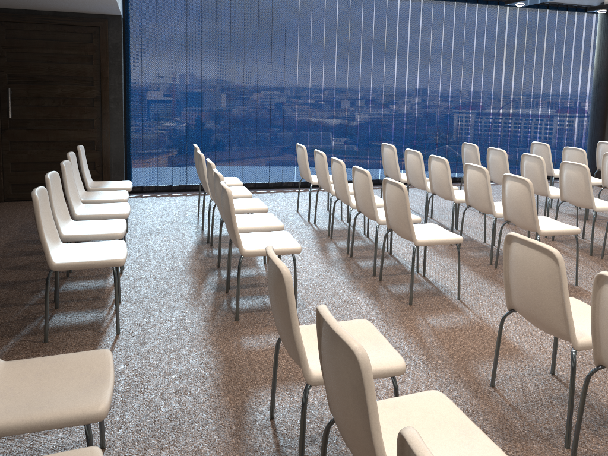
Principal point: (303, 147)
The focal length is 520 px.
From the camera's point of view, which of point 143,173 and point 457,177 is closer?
point 143,173

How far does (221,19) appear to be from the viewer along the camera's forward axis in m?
7.47

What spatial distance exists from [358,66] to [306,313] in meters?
5.20

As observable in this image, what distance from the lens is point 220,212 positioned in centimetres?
417

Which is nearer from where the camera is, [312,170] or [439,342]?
[439,342]

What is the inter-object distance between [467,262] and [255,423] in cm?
296

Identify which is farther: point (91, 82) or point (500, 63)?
point (500, 63)

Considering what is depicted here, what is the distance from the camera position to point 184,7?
24.0 ft

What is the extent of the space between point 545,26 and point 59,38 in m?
7.93

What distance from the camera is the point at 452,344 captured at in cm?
326

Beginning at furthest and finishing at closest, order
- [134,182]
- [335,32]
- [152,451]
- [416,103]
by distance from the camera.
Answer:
[416,103], [335,32], [134,182], [152,451]

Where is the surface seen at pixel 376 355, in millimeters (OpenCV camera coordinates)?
(304, 871, 2176)

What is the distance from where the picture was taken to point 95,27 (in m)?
6.81

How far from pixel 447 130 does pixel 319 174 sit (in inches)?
158

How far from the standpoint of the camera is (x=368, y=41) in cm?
816

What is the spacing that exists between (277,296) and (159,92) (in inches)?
227

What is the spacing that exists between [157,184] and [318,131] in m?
2.53

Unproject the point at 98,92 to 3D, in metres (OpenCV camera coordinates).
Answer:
(-2.73, -0.73, 6.91)

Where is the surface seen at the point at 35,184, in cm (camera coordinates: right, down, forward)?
(-353, 49, 684)

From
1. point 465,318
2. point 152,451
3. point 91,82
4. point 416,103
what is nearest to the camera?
point 152,451

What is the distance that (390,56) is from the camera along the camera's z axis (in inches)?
326

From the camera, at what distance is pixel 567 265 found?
481cm

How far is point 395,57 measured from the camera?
27.4ft
